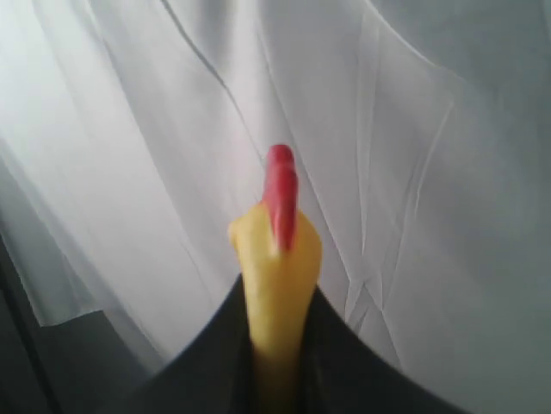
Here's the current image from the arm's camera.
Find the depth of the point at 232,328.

8.5 centimetres, roughly.

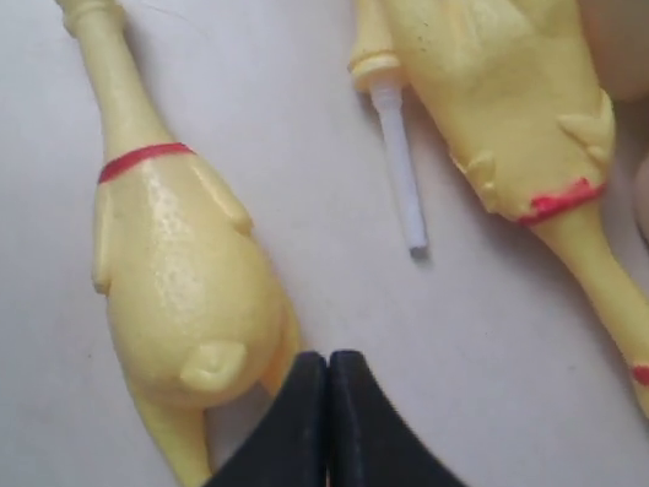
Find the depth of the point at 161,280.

26.1 centimetres, roughly.

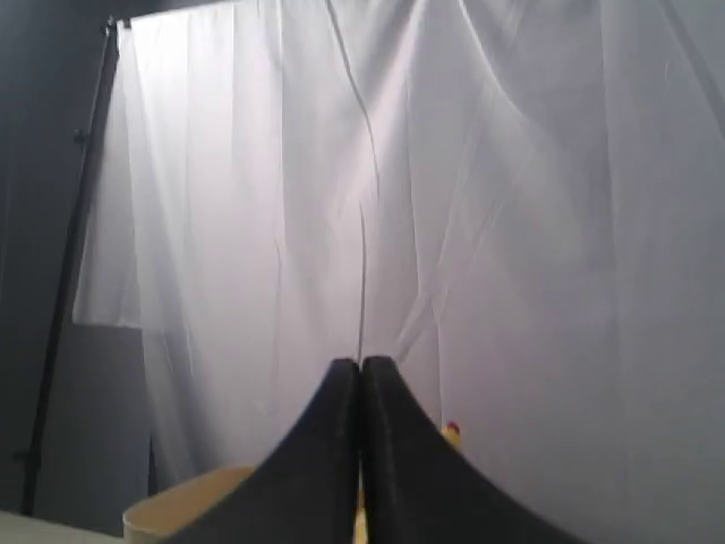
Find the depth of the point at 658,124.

74.4 centimetres, roughly.

